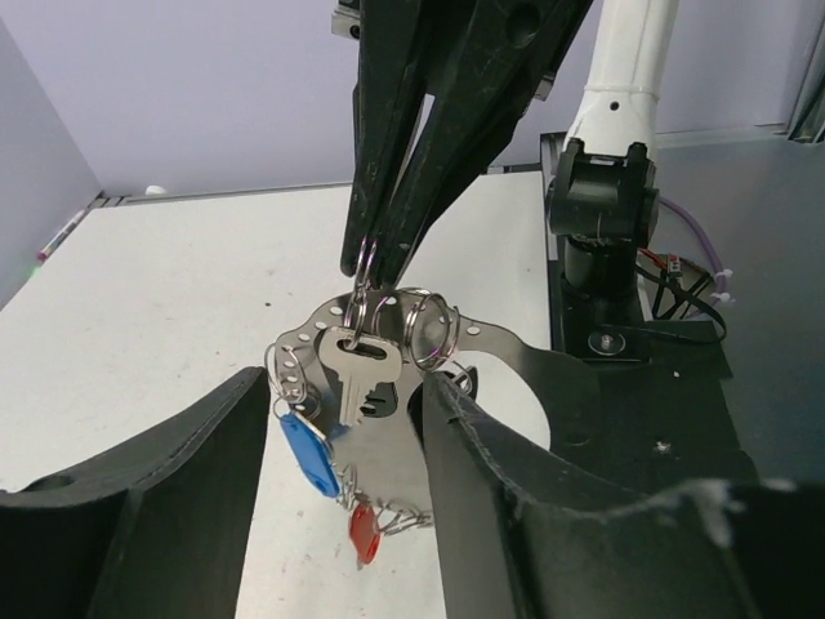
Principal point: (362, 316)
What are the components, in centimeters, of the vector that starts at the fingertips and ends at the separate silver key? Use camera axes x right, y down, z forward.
(0.7, -0.2, 1.0)
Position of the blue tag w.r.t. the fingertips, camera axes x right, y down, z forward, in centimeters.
(-1.2, 2.4, 2.6)
